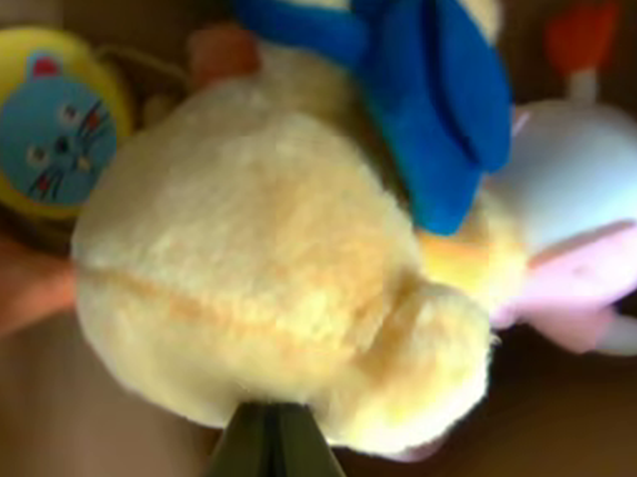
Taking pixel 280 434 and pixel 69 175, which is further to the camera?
pixel 69 175

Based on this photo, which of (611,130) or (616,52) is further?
(616,52)

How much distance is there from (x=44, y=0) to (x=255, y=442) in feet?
0.400

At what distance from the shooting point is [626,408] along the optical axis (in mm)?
144

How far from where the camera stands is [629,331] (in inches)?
5.12

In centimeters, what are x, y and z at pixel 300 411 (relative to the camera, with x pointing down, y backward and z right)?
(2.6, -8.2, -0.3)

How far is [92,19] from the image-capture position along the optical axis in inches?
5.23

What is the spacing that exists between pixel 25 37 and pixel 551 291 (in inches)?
5.48

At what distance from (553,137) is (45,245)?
13.6cm

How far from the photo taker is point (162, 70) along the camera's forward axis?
0.454ft

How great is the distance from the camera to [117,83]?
135 mm

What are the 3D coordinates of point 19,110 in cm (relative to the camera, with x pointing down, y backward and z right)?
(-3.3, -13.3, -7.8)

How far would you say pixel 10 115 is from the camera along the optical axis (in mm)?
133

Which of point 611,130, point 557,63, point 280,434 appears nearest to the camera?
point 280,434

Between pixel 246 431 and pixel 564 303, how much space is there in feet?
0.275

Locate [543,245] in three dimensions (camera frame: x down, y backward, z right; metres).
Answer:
(0.001, -0.121, 0.048)

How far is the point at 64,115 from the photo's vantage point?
0.134 metres

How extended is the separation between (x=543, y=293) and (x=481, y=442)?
64mm

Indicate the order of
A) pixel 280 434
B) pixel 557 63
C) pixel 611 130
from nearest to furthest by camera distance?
1. pixel 280 434
2. pixel 611 130
3. pixel 557 63

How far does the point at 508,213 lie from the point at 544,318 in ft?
0.092

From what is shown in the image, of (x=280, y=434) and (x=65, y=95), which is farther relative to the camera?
(x=65, y=95)

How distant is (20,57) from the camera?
5.07 inches

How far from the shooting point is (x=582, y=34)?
0.451 feet
